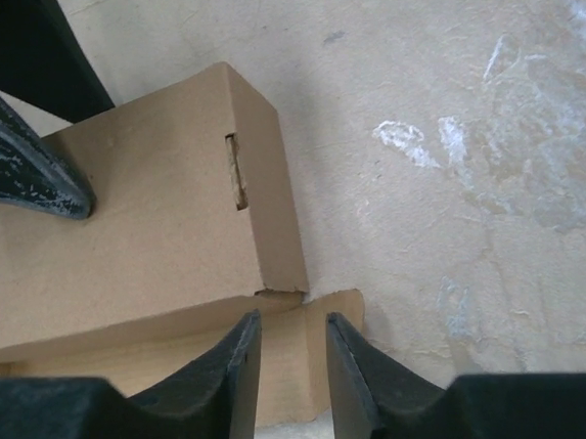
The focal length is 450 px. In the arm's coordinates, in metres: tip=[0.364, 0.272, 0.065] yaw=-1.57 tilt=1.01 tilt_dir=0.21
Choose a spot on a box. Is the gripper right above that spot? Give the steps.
Box: pixel (46, 287)
Where the gripper would land: (332, 309)
Error right in the picture ≈ -0.110 m
Error up in the picture ≈ 0.009 m
Picture right, in the arm's axes = (cos(yaw), sin(yaw)) = (cos(-1.57), sin(-1.57)) = (0.001, -1.000)
Picture up, in the arm's axes = (-sin(yaw), cos(yaw)) = (1.000, 0.001)
Move = error right × picture right + error up × picture up = -0.110 × (0.001, -1.000) + 0.009 × (1.000, 0.001) = (0.009, 0.110) m
New position = tip + move = (0.364, 0.272) + (0.009, 0.110) = (0.373, 0.382) m
Distance to move = √(0.009² + 0.110²) = 0.110 m
Lined up (within 0.02 m)? 0.110 ≥ 0.02, so no
